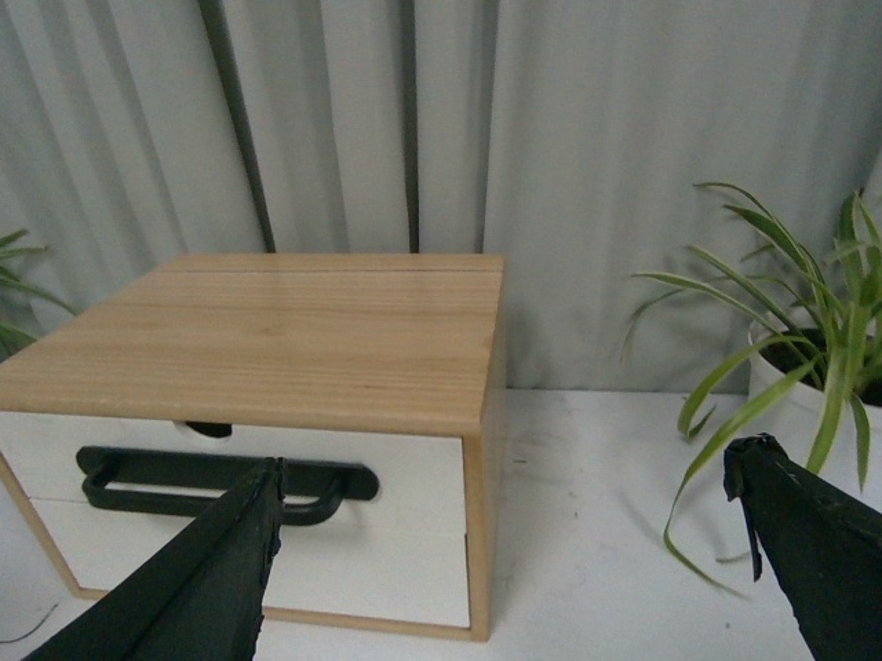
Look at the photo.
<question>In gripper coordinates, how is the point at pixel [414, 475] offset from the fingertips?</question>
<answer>Roughly 0.025 m to the left, 0.168 m down and 0.169 m forward.</answer>
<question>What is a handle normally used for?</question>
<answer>Gripping to pull something open</answer>
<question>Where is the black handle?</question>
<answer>The black handle is on the white front of the wooden box.</answer>
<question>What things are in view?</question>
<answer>There is a wooden box with a white front and black handle, leafy green plants, a white pot, a pale curtain and two dark gripper fingers.</answer>
